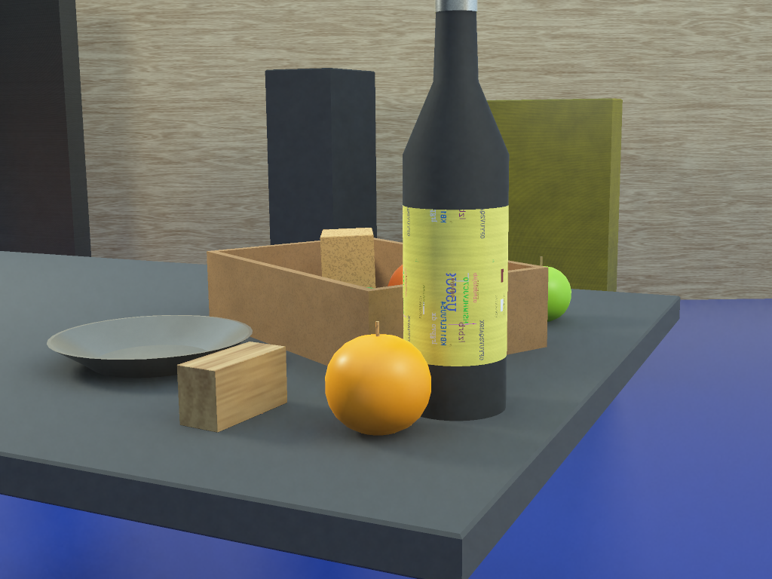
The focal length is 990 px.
(1) I'd like the distance from the camera to the block at column 231, row 386. I need it in metres. Answer in a sentence.
Solution: The range from the camera to the block at column 231, row 386 is 0.689m.
(2) Who's closer to the camera, the box at column 348, row 255 or the surface at column 585, row 197? Answer in a sentence.
Solution: Looking at the box at column 348, row 255 and the surface at column 585, row 197, what sits nearer the lens is the box at column 348, row 255.
(3) Guess how far the bottle at column 457, row 230 is from the lens. I need it in metres. Answer in a sentence.
Solution: From the lens, the bottle at column 457, row 230 is about 0.676m away.
(4) The plate at column 147, row 343 is less than 1.9m from camera, true? True or false?
Solution: true
(5) The surface at column 418, row 401 nearer to the lens than the surface at column 562, row 231? True or false?
Solution: true
(6) Identify the one closer to the camera: the surface at column 237, row 60 or the surface at column 290, row 259. Answer in a sentence.
Solution: Comparing the surface at column 237, row 60 with the surface at column 290, row 259, the nearer to the camera is the surface at column 290, row 259.
(7) Where along the depth axis is the surface at column 387, row 412, counting from the camera? I need it in metres. Answer in a sentence.
Solution: The surface at column 387, row 412 lies at roughly 0.641m from the camera.
(8) Give me the depth of the surface at column 264, row 359. I need it in metres. Answer in a sentence.
Solution: The distance between the lens and the surface at column 264, row 359 is 0.719m.
